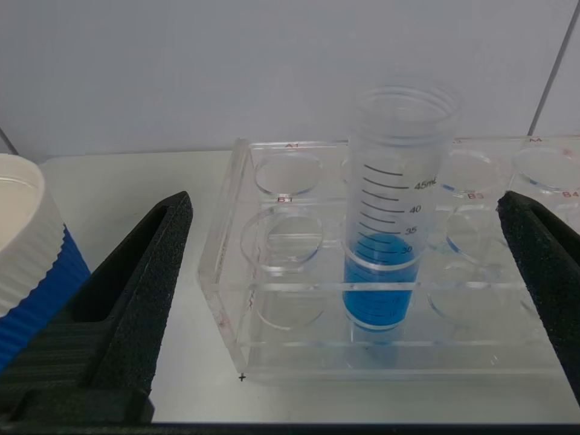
[INFO] the blue test tube at 387,241 distance from viewpoint: 4.9 inches
[INFO] est. distance the surface at 468,23 to the blue test tube at 387,241: 7.2 inches
[INFO] measured depth of the surface at 170,113: 11.7 inches
[INFO] which nearer the surface at 49,35 or the surface at 330,221: the surface at 330,221
[INFO] real distance the surface at 170,113 to the surface at 49,35: 3.4 inches
[INFO] camera-to-surface at 468,23 distance: 9.1 inches
[INFO] point-to-point distance the surface at 463,411–the surface at 400,30: 8.4 inches
